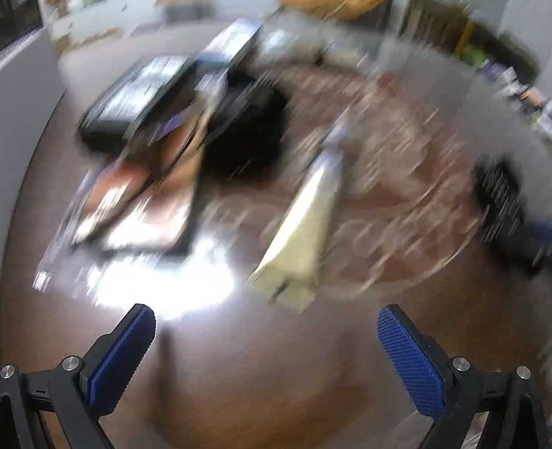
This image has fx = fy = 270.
What distance separates the cream flat packet located at (306, 225) from the camera?
(1) 166 mm
(2) 83 mm
1
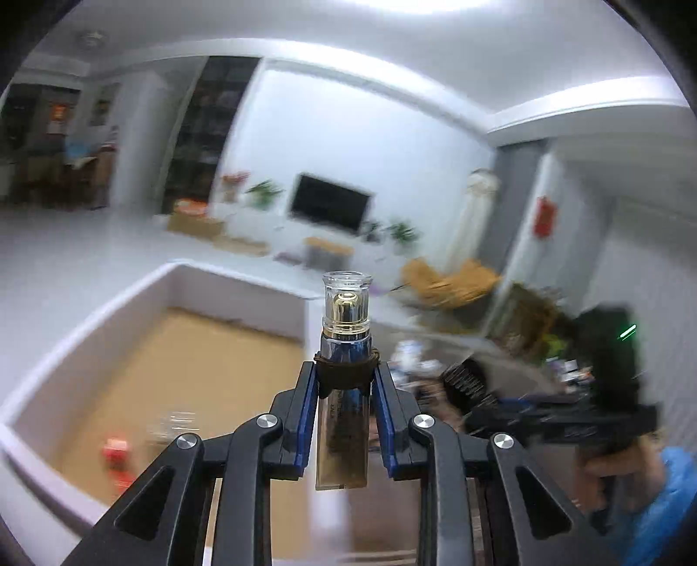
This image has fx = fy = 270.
What distance separates the surface at (181, 129) from the camera?
(1) 4787 mm
(2) 2699 mm
(3) 1521 mm
(4) 8492 mm
2
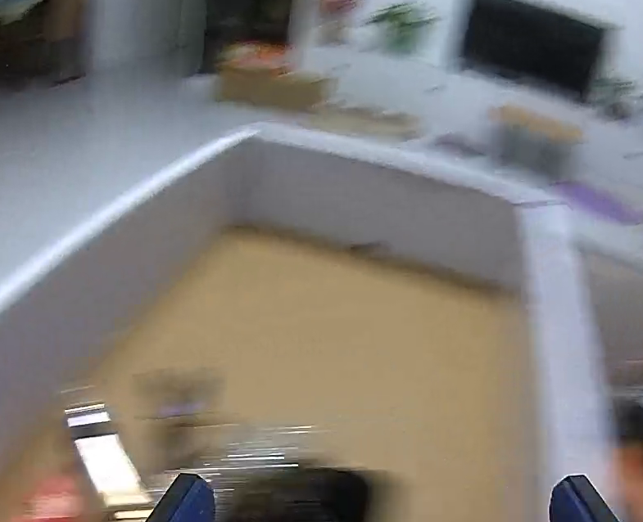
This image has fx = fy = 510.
What distance separates the surface at (211, 47) from the camera?
(1) 1743 mm
(2) 12330 mm
(3) 6423 mm
(4) 3346 mm
4
